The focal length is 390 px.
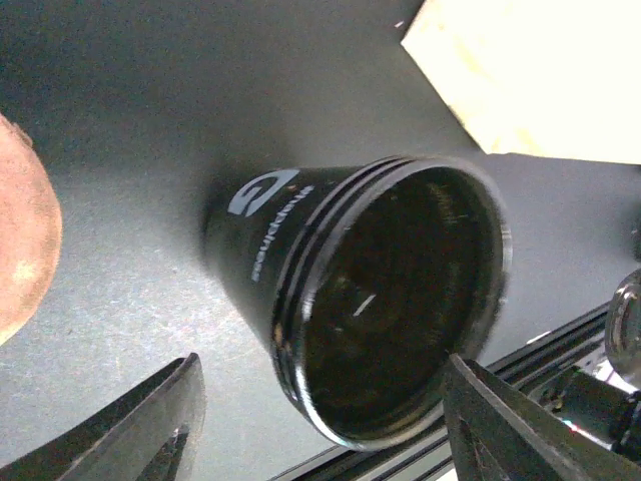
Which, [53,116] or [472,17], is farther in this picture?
[472,17]

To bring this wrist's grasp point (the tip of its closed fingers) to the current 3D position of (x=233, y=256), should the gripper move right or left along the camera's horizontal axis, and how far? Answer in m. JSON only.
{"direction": "left", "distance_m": 0.031}

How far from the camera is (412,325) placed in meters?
0.163

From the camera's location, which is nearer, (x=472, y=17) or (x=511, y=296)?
(x=472, y=17)

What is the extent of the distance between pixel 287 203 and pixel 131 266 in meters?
0.087

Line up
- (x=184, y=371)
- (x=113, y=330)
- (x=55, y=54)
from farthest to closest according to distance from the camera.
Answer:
(x=113, y=330), (x=55, y=54), (x=184, y=371)

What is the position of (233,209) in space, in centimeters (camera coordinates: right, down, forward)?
(-3.4, -1.3, 15.2)

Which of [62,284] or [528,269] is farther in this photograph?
[528,269]

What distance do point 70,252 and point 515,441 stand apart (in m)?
0.159

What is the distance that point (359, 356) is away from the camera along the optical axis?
0.530ft

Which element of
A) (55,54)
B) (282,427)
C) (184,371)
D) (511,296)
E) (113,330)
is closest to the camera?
(184,371)

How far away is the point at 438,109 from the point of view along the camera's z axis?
24.9cm

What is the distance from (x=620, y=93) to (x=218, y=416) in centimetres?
24.6

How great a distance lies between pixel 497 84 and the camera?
0.678ft

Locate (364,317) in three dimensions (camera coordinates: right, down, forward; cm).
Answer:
(1.9, 3.3, 17.7)

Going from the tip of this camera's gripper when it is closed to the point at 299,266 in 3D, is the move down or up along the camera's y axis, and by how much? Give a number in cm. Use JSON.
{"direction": "up", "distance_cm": 2.8}

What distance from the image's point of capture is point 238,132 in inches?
7.05

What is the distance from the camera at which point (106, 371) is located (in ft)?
0.559

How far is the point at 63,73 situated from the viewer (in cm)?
13.8

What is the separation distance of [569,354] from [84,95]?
1.771 ft

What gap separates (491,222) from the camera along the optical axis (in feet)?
0.435

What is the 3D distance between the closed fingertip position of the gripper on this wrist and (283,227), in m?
0.042

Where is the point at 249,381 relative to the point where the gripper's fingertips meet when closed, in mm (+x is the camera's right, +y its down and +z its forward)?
(-40, 43, 120)

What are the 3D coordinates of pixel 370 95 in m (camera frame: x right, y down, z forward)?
(0.027, -0.081, 0.216)

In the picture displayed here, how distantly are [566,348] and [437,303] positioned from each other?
407mm

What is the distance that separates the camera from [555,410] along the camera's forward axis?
18.25 inches

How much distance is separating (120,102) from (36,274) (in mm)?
79
